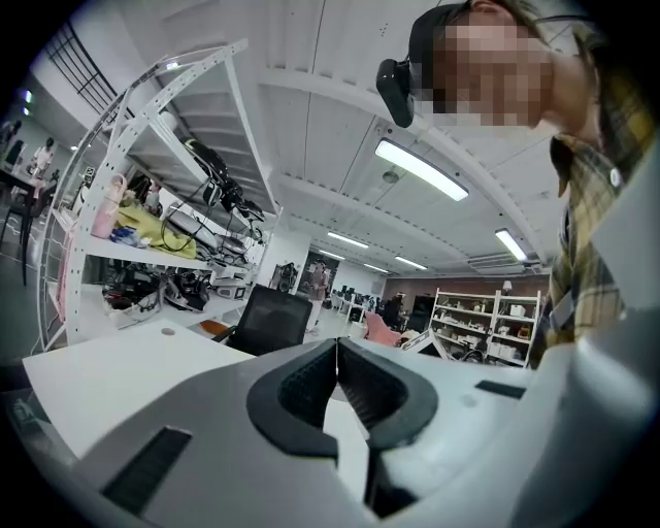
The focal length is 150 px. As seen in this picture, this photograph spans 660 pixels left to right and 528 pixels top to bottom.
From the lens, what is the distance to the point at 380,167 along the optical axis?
198.6 centimetres

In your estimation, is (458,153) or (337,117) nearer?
(458,153)

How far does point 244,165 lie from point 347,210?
257.3cm

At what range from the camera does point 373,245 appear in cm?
443.6

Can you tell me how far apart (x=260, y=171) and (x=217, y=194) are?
59.6 cm

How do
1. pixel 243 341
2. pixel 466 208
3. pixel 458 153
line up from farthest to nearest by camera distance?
pixel 466 208 → pixel 458 153 → pixel 243 341

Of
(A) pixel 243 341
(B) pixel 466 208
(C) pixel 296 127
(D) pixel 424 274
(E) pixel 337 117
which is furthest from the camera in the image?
(D) pixel 424 274

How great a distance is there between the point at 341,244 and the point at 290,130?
329.5cm

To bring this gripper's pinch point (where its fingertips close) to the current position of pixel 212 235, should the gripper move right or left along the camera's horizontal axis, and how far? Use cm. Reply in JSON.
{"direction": "left", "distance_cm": 89.5}

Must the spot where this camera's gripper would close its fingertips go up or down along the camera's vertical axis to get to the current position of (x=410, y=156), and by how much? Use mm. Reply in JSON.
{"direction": "up", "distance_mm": 1096}

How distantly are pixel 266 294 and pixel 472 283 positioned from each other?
5.234 m

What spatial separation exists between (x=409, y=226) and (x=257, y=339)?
135.25 inches

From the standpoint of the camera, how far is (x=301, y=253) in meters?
4.648

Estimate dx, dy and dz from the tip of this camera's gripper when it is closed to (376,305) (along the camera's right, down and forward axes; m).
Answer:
(1.376, 1.321, 4.549)

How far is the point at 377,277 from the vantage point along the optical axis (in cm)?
500.5

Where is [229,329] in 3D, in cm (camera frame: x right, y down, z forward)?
(-69.7, 45.9, 89.2)

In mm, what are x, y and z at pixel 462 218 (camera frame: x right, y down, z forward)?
(2351, -794, 2282)

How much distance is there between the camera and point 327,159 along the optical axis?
2119 millimetres

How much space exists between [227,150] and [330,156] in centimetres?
153.1

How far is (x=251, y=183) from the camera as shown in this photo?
137.4cm

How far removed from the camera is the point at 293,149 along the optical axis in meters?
2.049

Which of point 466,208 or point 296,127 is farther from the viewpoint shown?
point 466,208

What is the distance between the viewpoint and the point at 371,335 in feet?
9.026

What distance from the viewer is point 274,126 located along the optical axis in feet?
5.440

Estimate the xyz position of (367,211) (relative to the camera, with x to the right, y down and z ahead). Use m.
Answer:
(0.718, -1.026, 3.064)

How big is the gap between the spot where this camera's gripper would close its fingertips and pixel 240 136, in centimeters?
125.1

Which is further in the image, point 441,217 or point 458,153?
point 441,217
